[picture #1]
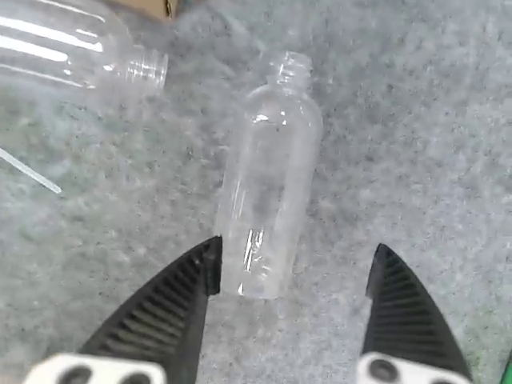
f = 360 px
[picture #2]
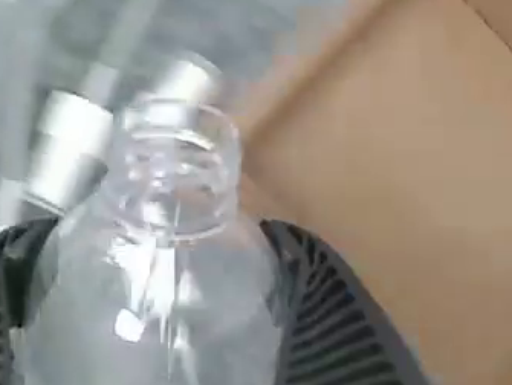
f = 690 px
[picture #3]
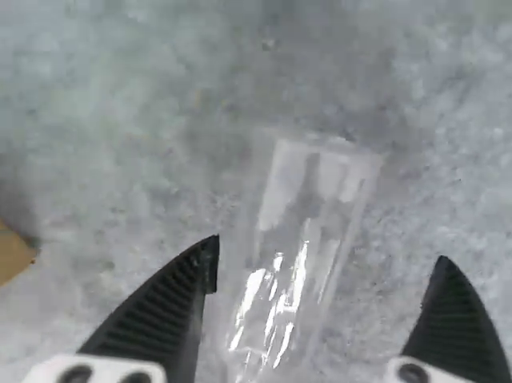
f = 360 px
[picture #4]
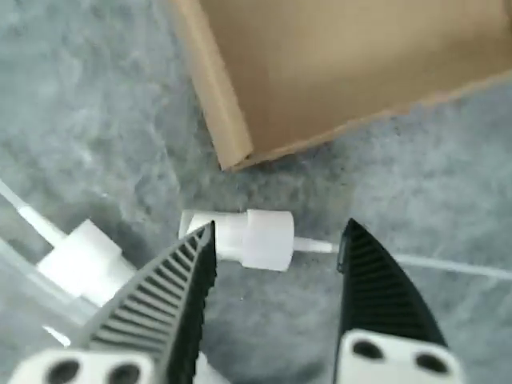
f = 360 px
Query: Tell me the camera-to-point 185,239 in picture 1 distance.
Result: 19.6 centimeters
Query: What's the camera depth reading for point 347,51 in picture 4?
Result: 15.8 centimeters
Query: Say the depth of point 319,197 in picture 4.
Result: 15.3 centimeters
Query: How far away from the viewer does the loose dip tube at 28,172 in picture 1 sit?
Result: 17.6 centimeters
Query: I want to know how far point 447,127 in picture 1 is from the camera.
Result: 21.2 centimeters
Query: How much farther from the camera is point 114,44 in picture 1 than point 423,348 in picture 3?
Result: 8.8 centimeters
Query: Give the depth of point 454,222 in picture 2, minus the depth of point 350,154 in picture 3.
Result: 20.9 centimeters
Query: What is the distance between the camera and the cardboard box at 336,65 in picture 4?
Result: 15.7 centimeters
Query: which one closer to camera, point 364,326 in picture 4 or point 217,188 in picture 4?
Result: point 364,326 in picture 4
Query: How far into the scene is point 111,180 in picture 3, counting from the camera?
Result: 15.2 centimeters
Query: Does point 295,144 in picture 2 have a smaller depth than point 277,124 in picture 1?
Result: no
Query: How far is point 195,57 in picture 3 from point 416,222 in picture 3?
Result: 11.0 centimeters
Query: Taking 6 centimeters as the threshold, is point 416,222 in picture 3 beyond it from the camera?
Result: yes
